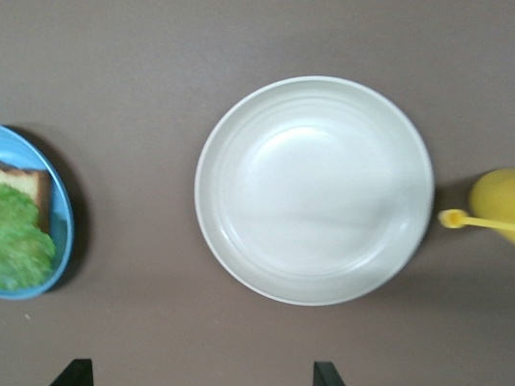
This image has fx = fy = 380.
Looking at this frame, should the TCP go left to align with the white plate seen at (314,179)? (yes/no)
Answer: No.
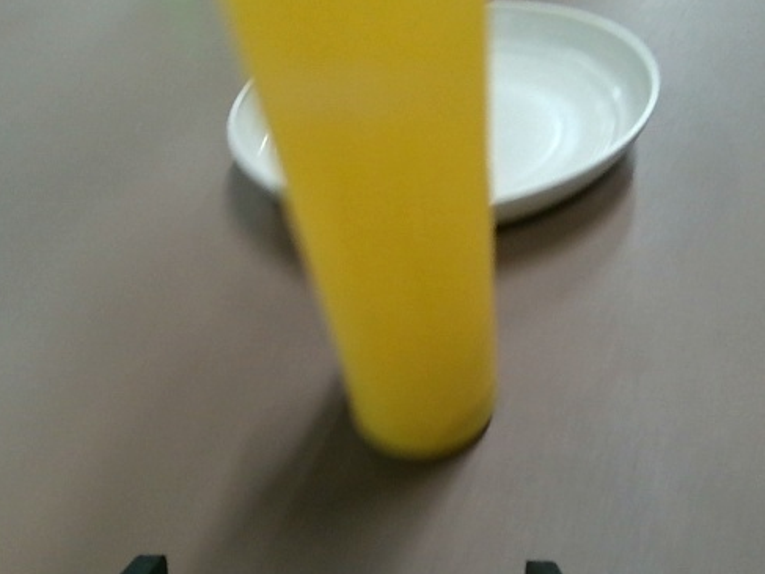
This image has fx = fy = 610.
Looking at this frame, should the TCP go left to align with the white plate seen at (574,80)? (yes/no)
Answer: No.
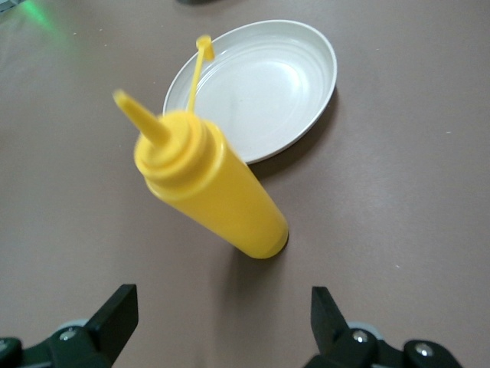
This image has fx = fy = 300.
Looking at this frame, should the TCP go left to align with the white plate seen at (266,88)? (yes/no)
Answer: No.
